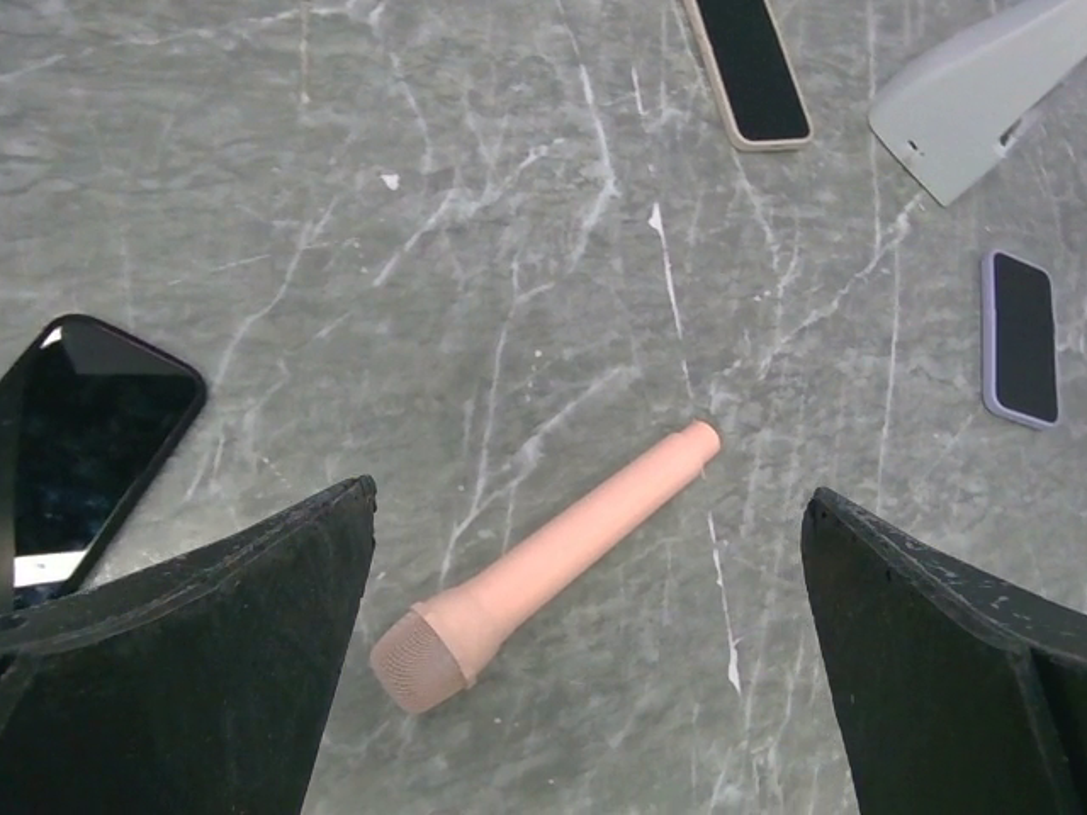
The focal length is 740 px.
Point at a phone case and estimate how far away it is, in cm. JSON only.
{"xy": [1001, 411], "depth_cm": 59.0}
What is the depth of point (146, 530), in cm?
34.7
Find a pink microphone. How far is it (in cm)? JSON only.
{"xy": [435, 649], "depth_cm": 34.0}
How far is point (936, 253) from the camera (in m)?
0.614
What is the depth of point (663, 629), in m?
0.437
